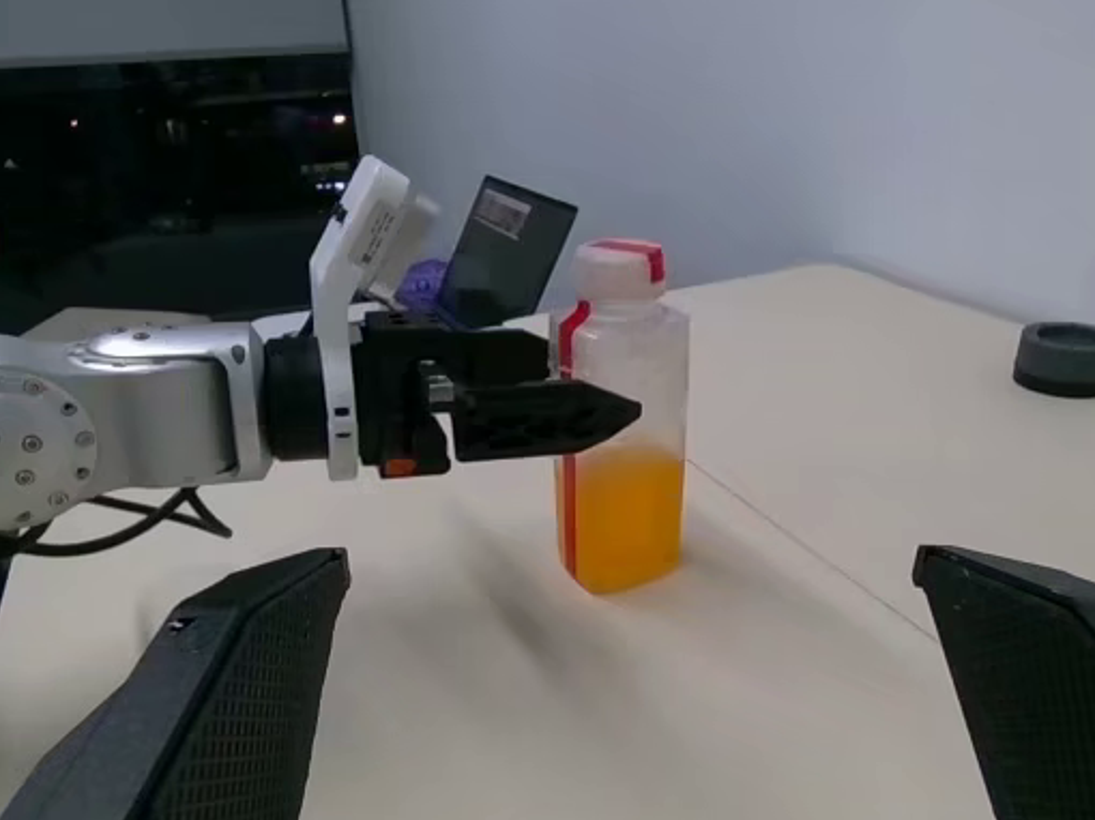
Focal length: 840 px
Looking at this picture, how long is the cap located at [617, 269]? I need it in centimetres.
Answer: about 3.6 centimeters
